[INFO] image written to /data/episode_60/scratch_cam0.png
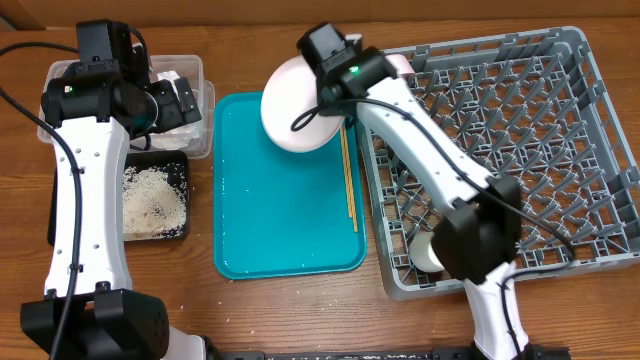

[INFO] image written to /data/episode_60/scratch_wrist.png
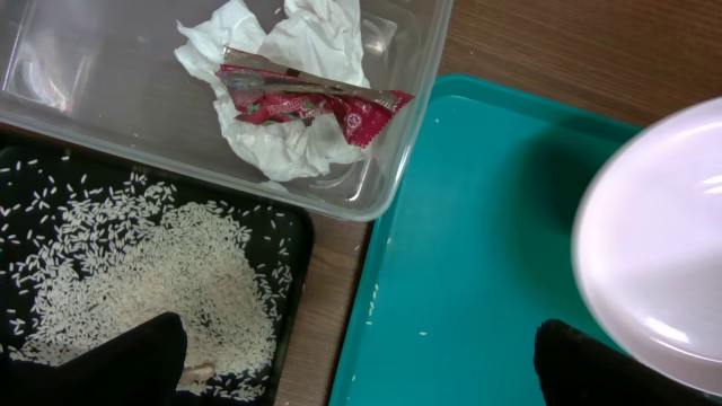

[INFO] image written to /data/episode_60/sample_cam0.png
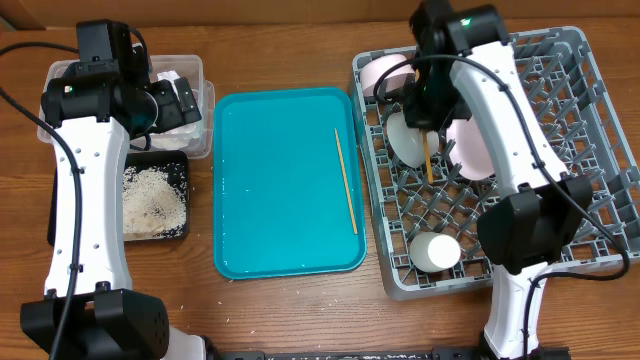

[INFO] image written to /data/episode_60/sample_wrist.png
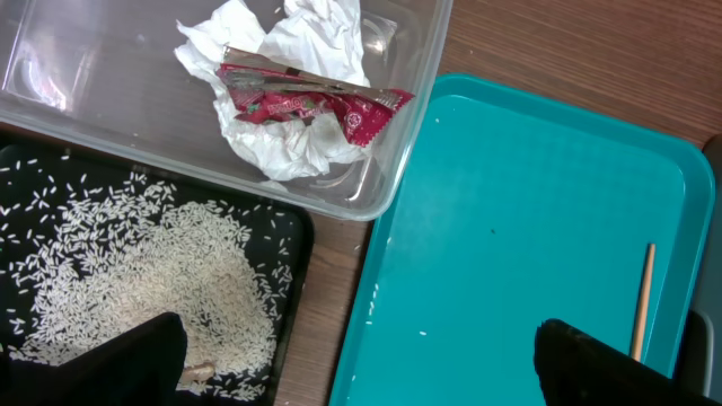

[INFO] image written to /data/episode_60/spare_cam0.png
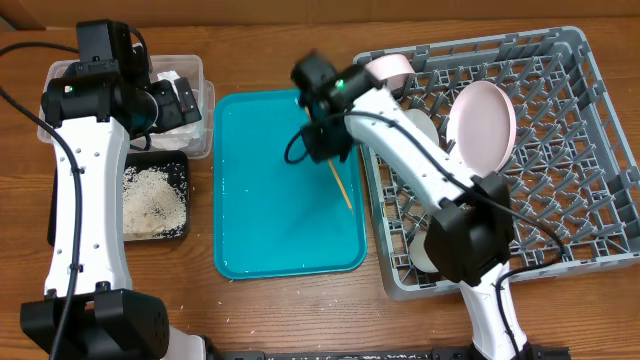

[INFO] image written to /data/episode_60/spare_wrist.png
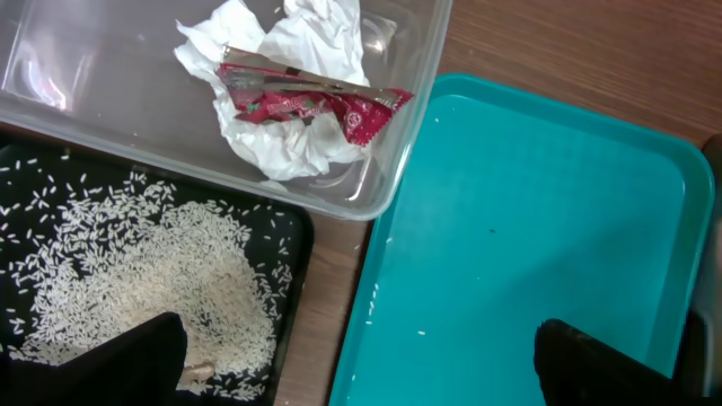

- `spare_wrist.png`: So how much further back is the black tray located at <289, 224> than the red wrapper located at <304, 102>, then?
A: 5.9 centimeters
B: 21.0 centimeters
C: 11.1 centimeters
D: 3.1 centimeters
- A
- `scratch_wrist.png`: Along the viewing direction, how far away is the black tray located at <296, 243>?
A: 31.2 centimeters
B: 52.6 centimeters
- A
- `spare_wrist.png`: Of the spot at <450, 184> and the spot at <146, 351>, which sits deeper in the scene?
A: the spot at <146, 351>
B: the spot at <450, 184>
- B
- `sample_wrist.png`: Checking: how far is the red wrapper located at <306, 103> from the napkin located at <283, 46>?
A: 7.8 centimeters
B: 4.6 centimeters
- B
